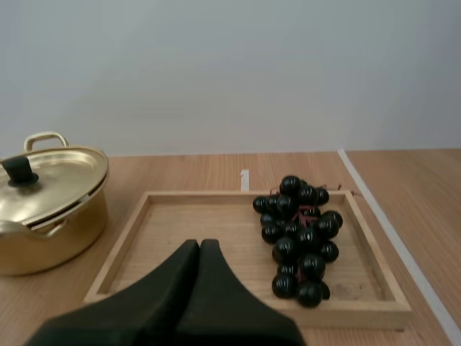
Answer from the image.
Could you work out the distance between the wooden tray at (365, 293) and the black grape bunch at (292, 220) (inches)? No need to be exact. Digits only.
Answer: 4
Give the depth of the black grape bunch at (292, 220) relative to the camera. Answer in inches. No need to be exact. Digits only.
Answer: 11
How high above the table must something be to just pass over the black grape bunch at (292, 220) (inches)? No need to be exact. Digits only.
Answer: 3
